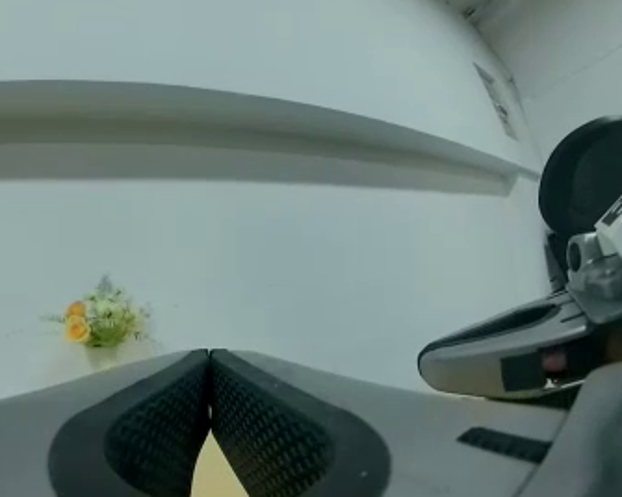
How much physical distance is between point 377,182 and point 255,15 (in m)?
0.694

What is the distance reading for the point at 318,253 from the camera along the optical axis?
83.5 centimetres

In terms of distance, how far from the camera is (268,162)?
781 mm

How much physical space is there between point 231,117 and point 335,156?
0.403m

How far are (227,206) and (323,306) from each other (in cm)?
39.0

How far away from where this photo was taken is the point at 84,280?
45.7 cm

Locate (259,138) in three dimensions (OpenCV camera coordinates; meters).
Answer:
(-0.139, -0.323, 0.776)

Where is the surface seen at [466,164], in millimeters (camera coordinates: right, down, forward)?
(842, -415, 1473)

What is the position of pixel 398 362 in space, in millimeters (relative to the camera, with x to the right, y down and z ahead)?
(307, 382, 977)

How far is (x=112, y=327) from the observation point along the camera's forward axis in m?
0.385

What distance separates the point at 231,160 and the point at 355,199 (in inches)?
17.53

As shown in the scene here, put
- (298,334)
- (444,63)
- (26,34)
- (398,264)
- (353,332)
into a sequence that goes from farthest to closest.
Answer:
1. (444,63)
2. (398,264)
3. (353,332)
4. (298,334)
5. (26,34)

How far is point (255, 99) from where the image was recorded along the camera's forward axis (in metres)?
0.607

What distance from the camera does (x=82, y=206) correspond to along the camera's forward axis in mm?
468

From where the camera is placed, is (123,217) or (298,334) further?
(298,334)

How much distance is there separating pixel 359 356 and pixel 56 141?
1023 millimetres

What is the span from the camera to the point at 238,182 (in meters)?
0.714

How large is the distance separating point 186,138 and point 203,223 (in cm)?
23.8

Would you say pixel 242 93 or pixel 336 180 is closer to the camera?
pixel 242 93

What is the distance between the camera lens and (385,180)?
3.550ft

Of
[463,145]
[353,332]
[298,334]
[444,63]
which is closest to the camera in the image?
[298,334]

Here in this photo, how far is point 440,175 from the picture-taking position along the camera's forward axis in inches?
53.48

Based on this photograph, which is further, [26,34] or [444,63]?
[444,63]
